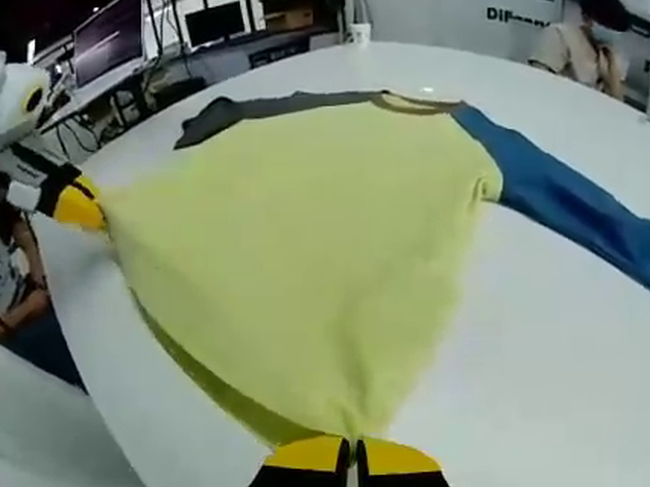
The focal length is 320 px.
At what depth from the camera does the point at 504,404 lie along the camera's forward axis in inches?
4.79

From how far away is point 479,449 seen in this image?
0.108m

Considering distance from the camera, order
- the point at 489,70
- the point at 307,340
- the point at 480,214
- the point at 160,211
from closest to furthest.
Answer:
the point at 307,340
the point at 480,214
the point at 160,211
the point at 489,70

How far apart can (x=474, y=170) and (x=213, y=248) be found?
22.6cm

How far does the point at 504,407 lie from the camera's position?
121 millimetres

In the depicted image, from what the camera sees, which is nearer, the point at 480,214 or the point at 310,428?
the point at 310,428

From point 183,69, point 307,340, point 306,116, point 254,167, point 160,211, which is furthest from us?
point 183,69

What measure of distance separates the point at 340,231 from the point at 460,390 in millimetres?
132

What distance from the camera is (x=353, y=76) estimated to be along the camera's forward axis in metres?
0.579

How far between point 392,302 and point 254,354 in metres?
0.079

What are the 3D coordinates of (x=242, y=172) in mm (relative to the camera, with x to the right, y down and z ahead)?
(-82, -73, 309)

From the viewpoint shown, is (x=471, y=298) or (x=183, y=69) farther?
(x=183, y=69)

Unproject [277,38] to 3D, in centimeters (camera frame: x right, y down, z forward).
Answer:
(-36.7, -154.4, 202.6)

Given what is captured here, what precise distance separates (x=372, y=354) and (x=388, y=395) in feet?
0.073

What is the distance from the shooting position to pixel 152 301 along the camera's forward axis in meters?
0.200

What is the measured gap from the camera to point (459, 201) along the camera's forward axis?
0.743 feet

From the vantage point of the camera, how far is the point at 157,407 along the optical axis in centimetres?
14.3

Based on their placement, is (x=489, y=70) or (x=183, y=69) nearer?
(x=489, y=70)

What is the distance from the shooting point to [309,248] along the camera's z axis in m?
0.215

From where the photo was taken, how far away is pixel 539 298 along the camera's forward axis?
0.163 metres

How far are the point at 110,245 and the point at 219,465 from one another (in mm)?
248

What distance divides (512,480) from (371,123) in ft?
1.205

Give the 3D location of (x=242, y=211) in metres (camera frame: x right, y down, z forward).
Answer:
(-0.068, -0.027, 0.259)
